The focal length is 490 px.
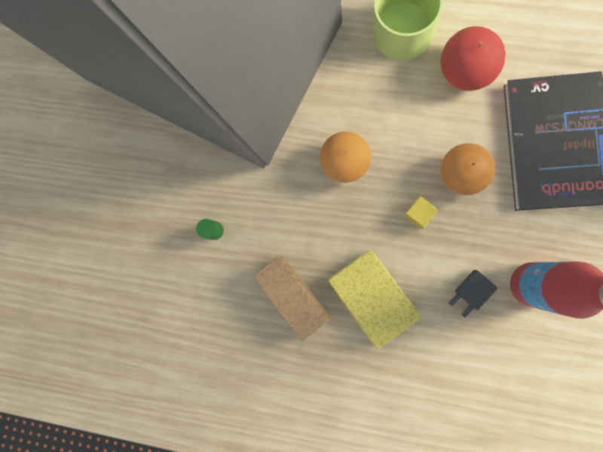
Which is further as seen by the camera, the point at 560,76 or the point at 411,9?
the point at 411,9

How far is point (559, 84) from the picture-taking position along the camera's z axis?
647 mm

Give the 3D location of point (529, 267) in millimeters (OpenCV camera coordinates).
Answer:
(285, 51, 609)

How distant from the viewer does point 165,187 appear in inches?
28.41

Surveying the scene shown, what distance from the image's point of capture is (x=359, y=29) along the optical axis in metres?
0.705

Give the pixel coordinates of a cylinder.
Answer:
(209, 229)

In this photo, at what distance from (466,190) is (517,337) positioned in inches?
8.19

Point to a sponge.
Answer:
(374, 299)

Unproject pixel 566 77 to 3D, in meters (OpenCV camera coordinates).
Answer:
(0.351, -0.196, 0.647)

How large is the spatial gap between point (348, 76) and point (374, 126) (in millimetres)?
84

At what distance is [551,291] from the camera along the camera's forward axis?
51.3 centimetres

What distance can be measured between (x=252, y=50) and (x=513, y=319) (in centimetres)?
47.7

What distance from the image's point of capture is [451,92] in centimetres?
68.2

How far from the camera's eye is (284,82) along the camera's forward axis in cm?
59.5

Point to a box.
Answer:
[292, 297]

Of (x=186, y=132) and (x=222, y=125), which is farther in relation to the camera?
(x=186, y=132)

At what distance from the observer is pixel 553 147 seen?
642mm

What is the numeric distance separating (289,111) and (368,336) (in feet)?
1.060

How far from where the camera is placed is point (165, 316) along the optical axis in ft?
2.317

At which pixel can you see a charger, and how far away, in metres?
(474, 291), 0.639 metres

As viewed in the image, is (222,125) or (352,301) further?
(352,301)
